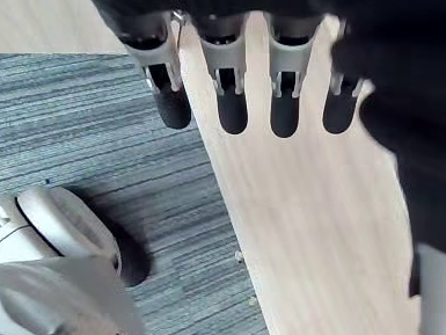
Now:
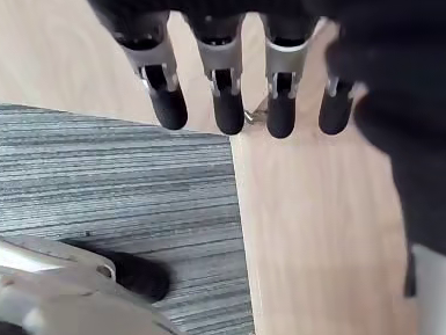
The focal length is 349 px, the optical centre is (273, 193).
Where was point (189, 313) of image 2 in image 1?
[171, 243]
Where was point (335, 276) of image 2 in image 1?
[307, 178]
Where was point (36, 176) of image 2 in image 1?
out of view
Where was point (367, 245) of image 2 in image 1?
[334, 143]
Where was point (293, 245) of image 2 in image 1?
[259, 154]
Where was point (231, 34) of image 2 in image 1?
on the gripper
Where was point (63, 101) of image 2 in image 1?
out of view
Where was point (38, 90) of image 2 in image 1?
out of view
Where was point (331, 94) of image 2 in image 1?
on the gripper
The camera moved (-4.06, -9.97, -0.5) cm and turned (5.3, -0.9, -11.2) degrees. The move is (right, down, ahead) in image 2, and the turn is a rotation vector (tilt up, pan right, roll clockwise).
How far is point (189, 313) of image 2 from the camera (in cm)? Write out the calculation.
Same point in image 1: (171, 243)
Lens distortion: small
Corrected for the turn = (171, 243) rotated by (-5.3, 0.9, 11.2) degrees = (164, 255)
Parallax in y = 255 - 313 = -58 px
Pixels from centre = 255 - 193 = 62 px
Depth = (focal length * move down - pixels from centre * move ahead) / parallax = (349 * (-9.97) - 62 * (-0.5)) / (-58) = (-3479.53 - (-31)) / (-58) = -3448.53 / (-58) = 59.5 cm
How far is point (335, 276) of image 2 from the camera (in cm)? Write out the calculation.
Same point in image 1: (307, 178)
Lens distortion: small
Corrected for the turn = (307, 178) rotated by (-5.3, 0.9, 11.2) degrees = (312, 218)
Parallax in y = 218 - 276 = -58 px
Pixels from centre = 218 - 193 = 25 px
Depth = (focal length * move down - pixels from centre * move ahead) / parallax = (349 * (-9.97) - 25 * (-0.5)) / (-58) = (-3479.53 - (-12.5)) / (-58) = -3467.03 / (-58) = 59.8 cm
